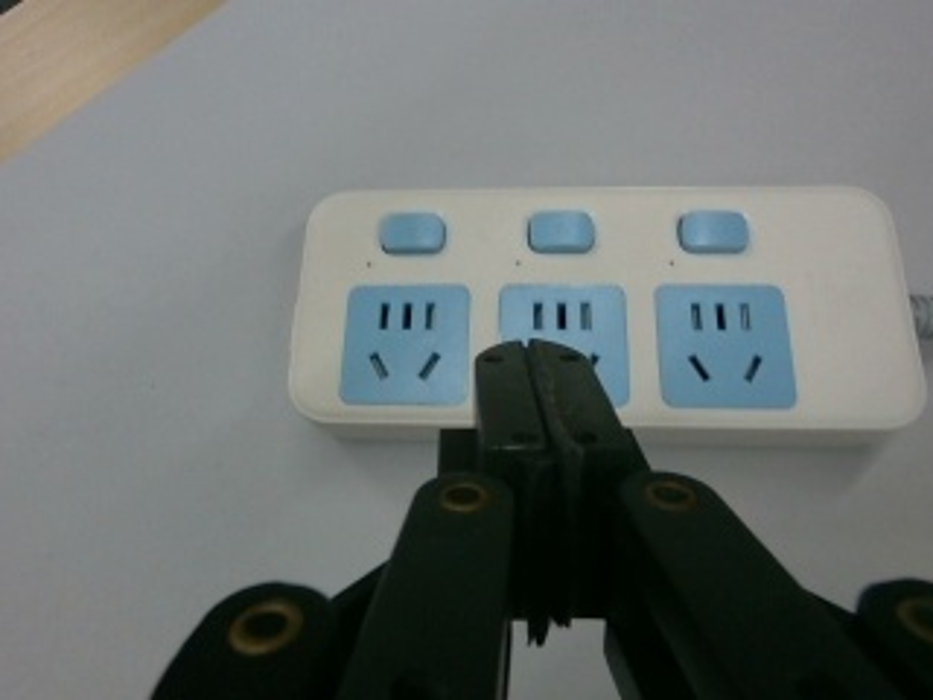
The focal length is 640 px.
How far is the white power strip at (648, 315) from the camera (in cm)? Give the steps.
Actual size ≈ 16.9 cm
Edges: (295, 315), (911, 315)
Size in the image = 911 − 295 = 616 px
Depth = focal length × actual size / size in the image = 640 × 16.9 / 616 = 17.6 cm
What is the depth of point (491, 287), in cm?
17.7
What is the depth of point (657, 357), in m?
0.169
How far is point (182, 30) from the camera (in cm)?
25.6
